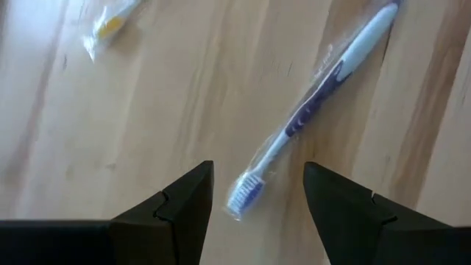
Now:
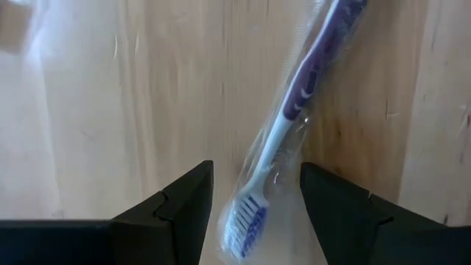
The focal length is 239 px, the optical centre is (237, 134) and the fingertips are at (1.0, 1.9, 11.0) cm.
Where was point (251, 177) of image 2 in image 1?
[257, 165]
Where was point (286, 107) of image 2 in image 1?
[287, 128]
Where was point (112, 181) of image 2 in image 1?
[160, 154]
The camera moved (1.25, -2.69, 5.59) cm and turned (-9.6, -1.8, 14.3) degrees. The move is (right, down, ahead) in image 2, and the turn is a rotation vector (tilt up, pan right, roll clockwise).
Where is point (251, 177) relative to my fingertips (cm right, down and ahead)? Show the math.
Same point in image 1: (257, 165)
Lens distortion: small
With the camera's turn undone = (257, 165) rotated by (9.6, 1.8, -14.3) degrees = (266, 118)
Parallax in y = 118 - 177 = -59 px
Pixels from centre = 118 - 134 = -16 px
Depth = (focal length * move down - pixels from centre * move ahead) / parallax = (239 * (-2.69) - (-16) * 5.59) / (-59) = (-642.91 - (-89.44)) / (-59) = -553.47 / (-59) = 9.4 cm
Right of the camera = (x - centre x) * depth / focal length = (251 - 237) * 9.4 / 239 = 0.6 cm
Down from the camera = (y - centre y) * depth / focal length = (177 - 134) * 9.4 / 239 = 1.7 cm
Offset = (right, down, depth) - fingertips = (0.6, 1.7, 9.4) - (1.0, 1.9, 11.0) = (-0.4, -0.2, -1.6) cm
Between the fingers? yes
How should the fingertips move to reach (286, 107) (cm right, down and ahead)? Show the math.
Same point in image 1: (287, 128)
Lens distortion: small
With the camera's turn undone = (287, 128) rotated by (9.6, 1.8, -14.3) degrees = (288, 74)
Parallax in y = 74 - 107 = -33 px
Pixels from centre = 74 - 134 = -60 px
Depth = (focal length * move down - pixels from centre * move ahead) / parallax = (239 * (-2.69) - (-60) * 5.59) / (-33) = (-642.91 - (-335.4)) / (-33) = -307.51 / (-33) = 9.3 cm
Right of the camera = (x - centre x) * depth / focal length = (286 - 237) * 9.3 / 239 = 1.9 cm
Down from the camera = (y - centre y) * depth / focal length = (107 - 134) * 9.3 / 239 = -1.1 cm
Offset = (right, down, depth) - fingertips = (1.9, -1.1, 9.3) - (1.0, 1.9, 11.0) = (0.9, -3.0, -1.7) cm
Between the fingers? no
